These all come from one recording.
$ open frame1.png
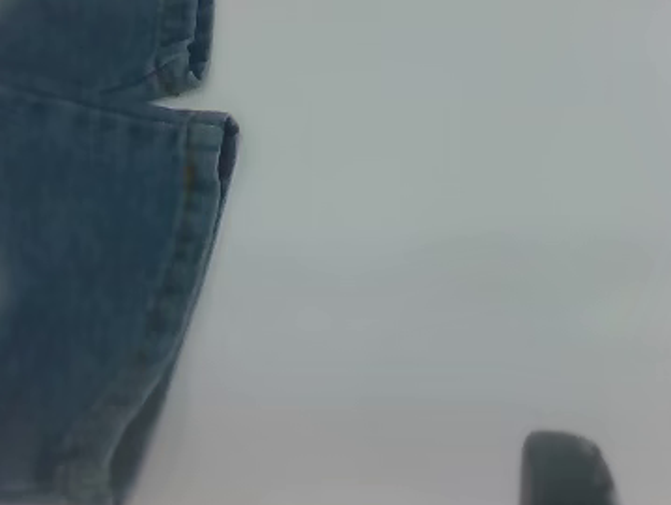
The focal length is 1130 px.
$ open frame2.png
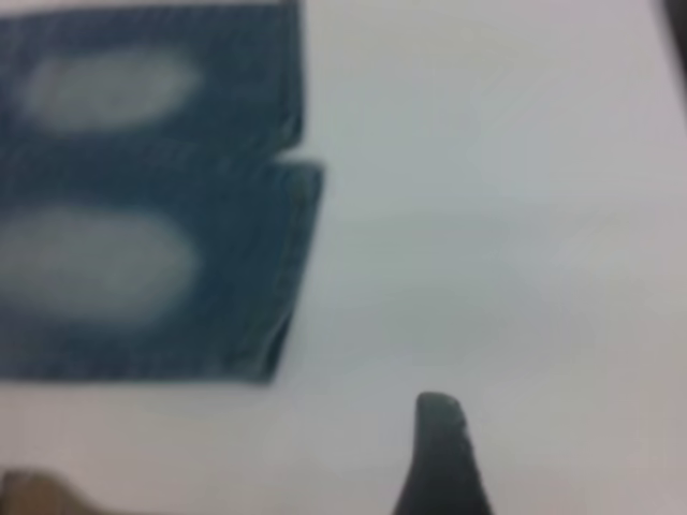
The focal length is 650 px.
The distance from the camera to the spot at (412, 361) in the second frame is 0.409 m.
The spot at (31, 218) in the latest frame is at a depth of 0.500 m.
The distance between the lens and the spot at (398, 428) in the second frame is 0.393 m.
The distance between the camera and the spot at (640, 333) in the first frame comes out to 0.428 m.
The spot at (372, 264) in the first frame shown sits 0.454 m from the camera.
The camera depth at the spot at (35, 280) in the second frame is 0.476 m.
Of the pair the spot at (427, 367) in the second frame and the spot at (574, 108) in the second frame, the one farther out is the spot at (574, 108) in the second frame.
